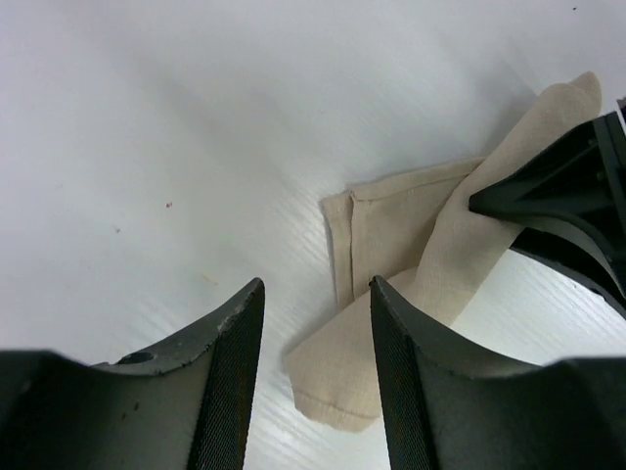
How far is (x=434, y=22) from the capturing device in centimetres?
26.2

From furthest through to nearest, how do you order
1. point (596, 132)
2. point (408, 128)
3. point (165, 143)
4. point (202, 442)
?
point (408, 128)
point (165, 143)
point (596, 132)
point (202, 442)

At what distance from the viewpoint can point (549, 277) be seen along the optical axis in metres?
0.279

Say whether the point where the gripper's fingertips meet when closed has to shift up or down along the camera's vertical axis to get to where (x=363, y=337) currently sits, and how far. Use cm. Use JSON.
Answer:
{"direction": "down", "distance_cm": 3.9}

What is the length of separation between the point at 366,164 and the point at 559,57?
0.609 ft

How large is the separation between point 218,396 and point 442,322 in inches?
6.88

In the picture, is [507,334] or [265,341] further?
[507,334]

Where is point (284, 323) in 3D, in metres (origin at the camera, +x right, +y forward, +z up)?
(-0.020, 0.226, -0.051)

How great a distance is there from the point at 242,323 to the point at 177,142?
14.5 cm

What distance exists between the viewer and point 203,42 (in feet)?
0.722

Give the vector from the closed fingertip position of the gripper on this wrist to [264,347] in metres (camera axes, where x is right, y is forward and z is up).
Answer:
(-0.030, 0.073, -0.045)

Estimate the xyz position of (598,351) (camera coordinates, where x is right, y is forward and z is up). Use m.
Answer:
(0.213, 0.288, -0.087)

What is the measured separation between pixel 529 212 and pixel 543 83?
0.488 feet

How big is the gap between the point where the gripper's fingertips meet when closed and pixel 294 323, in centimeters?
8.6

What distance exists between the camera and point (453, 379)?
0.058 meters

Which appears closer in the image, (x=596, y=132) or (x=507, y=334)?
(x=596, y=132)

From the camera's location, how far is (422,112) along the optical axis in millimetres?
256

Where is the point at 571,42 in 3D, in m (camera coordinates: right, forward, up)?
(0.196, 0.294, 0.150)

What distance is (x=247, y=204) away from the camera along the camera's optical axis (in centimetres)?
22.3

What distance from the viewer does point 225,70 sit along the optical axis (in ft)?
0.731

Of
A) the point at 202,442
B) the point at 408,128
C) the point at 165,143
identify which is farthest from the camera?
the point at 408,128

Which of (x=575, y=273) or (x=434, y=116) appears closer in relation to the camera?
(x=575, y=273)

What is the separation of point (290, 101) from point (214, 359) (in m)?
0.187

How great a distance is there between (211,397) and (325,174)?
175mm

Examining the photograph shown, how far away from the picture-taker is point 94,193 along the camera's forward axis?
20.2 centimetres

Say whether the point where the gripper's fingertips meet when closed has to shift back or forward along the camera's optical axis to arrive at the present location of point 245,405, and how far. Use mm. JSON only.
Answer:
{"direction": "back", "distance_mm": 38}

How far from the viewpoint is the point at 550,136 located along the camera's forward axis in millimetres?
232
